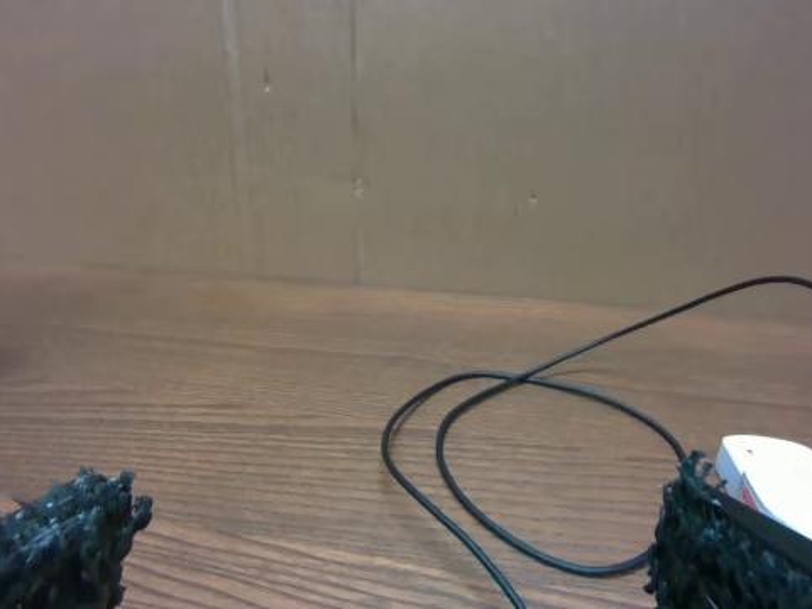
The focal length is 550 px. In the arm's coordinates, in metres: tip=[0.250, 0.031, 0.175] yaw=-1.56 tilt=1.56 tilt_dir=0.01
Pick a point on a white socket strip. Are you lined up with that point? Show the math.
White socket strip: at (794, 482)
Going straight down, the gripper lands: below the picture
Gap right in the picture ~ 0.205 m
Gap up in the picture ~ 0.145 m
Picture right, in the arm's axes = (cos(yaw), sin(yaw)) = (cos(-1.56), sin(-1.56)) = (0.011, -1.000)
Picture up, in the arm's axes = (-sin(yaw), cos(yaw)) = (1.000, 0.011)
Move = gap right * picture right + gap up * picture up = 0.205 * (0.011, -1.000) + 0.145 * (1.000, 0.011) = (0.147, -0.203) m
Target = tip + move = (0.250, 0.031) + (0.147, -0.203) = (0.397, -0.172) m
Distance to move = sqrt(0.147**2 + (-0.203)**2) = 0.251 m
Lined up (within 0.02 m)? 0.251 >= 0.02, so no
